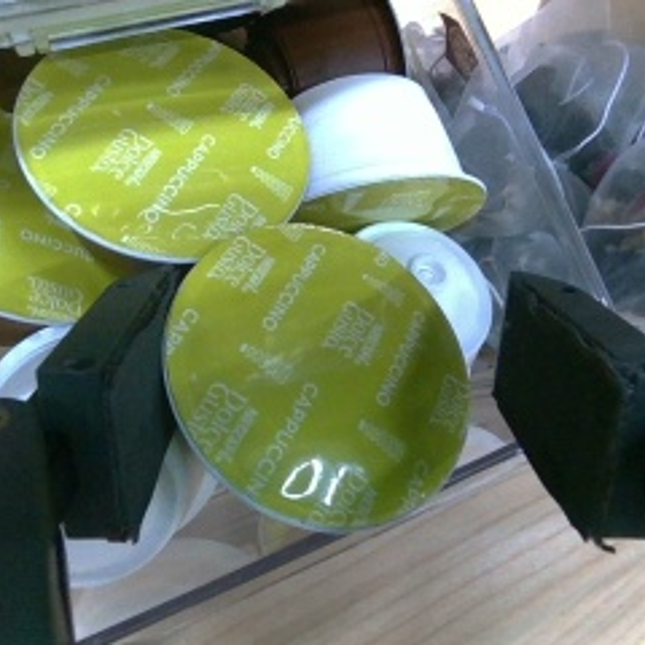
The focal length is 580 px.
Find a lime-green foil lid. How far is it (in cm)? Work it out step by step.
Position in the image: (318, 380)
Endpoints: (213, 253), (420, 501)
Apparent size = √((420 - 213)² + (501 - 253)²) = 323 px
Physical size ≈ 4.7 cm
Depth = focal length · physical size / apparent size = 580 · 4.7 / 323 = 8.4 cm
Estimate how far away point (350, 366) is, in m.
0.080
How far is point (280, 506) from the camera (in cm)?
7.3
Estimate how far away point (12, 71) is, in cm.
12.6
